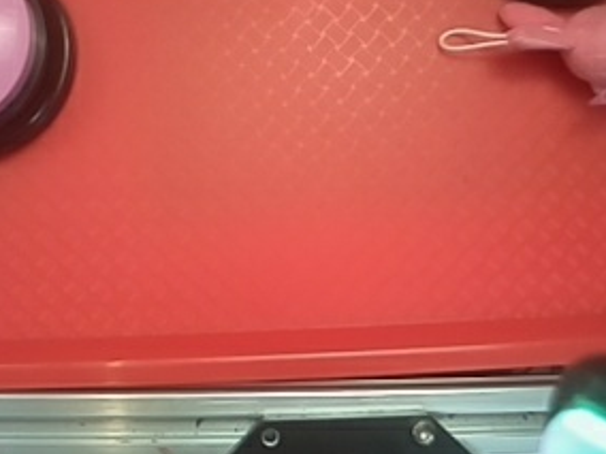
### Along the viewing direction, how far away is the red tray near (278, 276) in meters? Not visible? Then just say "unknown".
0.293 meters.

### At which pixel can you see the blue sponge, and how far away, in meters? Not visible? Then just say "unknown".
unknown

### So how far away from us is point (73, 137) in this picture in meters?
0.293 meters.

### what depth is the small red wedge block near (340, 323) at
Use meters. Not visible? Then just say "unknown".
unknown

